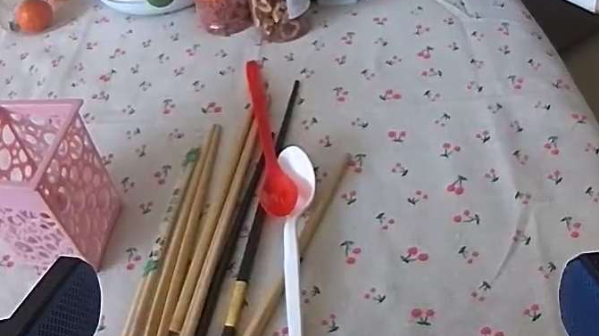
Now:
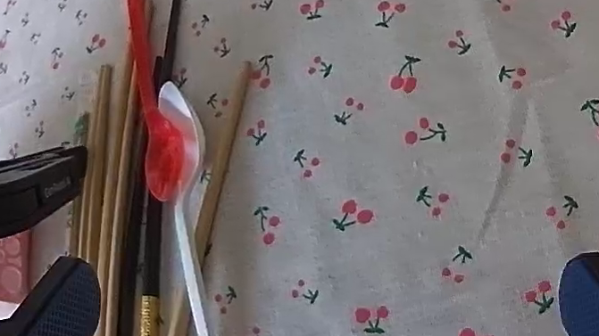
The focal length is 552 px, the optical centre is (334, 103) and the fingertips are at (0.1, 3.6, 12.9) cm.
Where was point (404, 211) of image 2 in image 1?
[449, 258]
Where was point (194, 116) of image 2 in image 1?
[311, 172]
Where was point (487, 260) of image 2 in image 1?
[500, 290]
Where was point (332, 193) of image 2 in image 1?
[401, 241]
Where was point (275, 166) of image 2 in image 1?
[360, 219]
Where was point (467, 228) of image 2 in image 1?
[488, 272]
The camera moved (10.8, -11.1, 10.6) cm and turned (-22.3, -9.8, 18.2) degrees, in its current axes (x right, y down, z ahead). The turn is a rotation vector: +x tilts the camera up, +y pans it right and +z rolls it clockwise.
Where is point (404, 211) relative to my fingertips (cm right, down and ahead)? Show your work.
Same point in image 1: (449, 258)
Lens distortion: small
Without the rotation = (449, 258) rotated by (22.3, 9.8, -18.2) degrees = (559, -16)
Disparity in y = -16 - 211 = -227 px
Pixels from centre = -16 - 103 = -119 px
Depth = (focal length * move down - pixels from centre * move ahead) / disparity = (552 * (-11.1) - (-119) * 10.6) / (-227) = (-6127.2 - (-1261.4)) / (-227) = -4865.8 / (-227) = 21.4 cm
Right of the camera = (x - centre x) * depth / focal length = (404 - 334) * 21.4 / 552 = 2.7 cm
Down from the camera = (y - centre y) * depth / focal length = (211 - 103) * 21.4 / 552 = 4.2 cm
Offset = (right, down, depth) - fingertips = (2.7, 4.2, 21.4) - (0.1, 3.6, 12.9) = (2.6, 0.6, 8.5) cm
Would closing now pinch that exact spot? no
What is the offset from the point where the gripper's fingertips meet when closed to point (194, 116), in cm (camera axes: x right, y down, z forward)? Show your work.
Same point in image 1: (311, 172)
Lens distortion: small
Without the rotation = (311, 172) rotated by (22.3, 9.8, -18.2) degrees = (394, -56)
Disparity in x = 394 - 194 = 200 px
Pixels from centre = 394 - 334 = 60 px
Depth = (focal length * move right - pixels from centre * move ahead) / disparity = (552 * 10.8 - 60 * 10.6) / 200 = (5961.6 - 636) / 200 = 5325.6 / 200 = 26.6 cm
Right of the camera ~ -6.9 cm
Down from the camera ~ 0.7 cm
Offset = (right, down, depth) - fingertips = (-6.9, 0.7, 26.6) - (0.1, 3.6, 12.9) = (-7.0, -2.9, 13.7) cm
Would closing now pinch that exact spot? no
